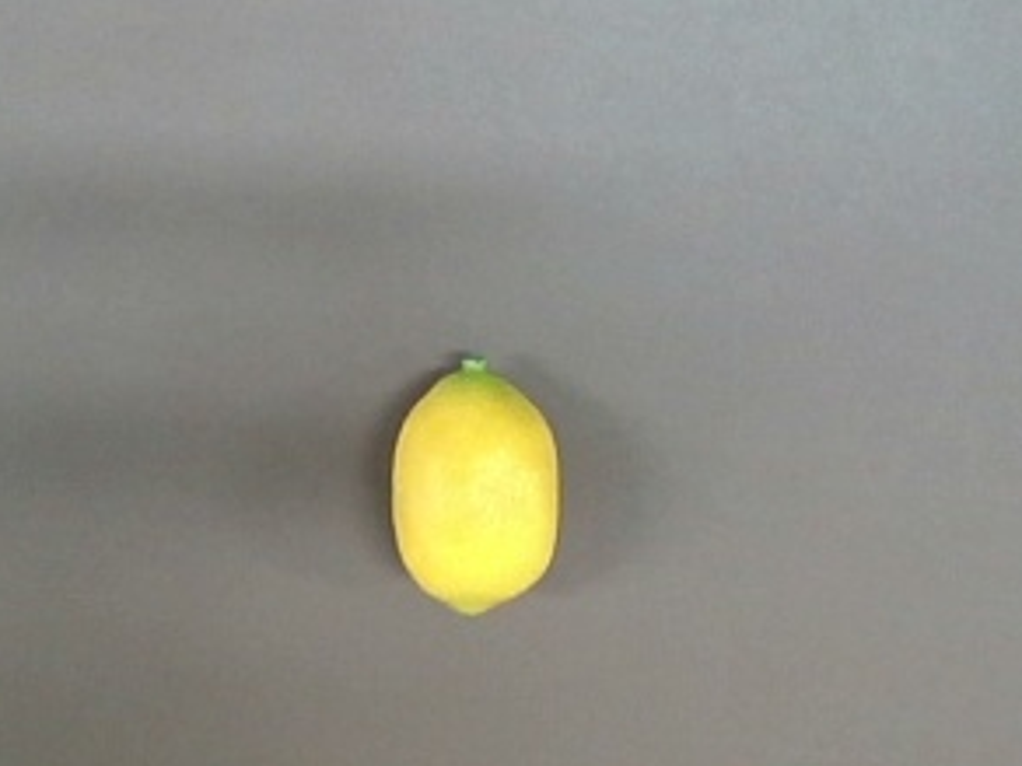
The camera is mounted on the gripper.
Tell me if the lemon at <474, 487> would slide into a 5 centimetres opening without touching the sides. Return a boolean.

False

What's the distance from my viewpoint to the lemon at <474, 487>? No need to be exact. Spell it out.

Forty-seven centimetres.

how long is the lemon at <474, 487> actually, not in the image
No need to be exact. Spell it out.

Nine centimetres.

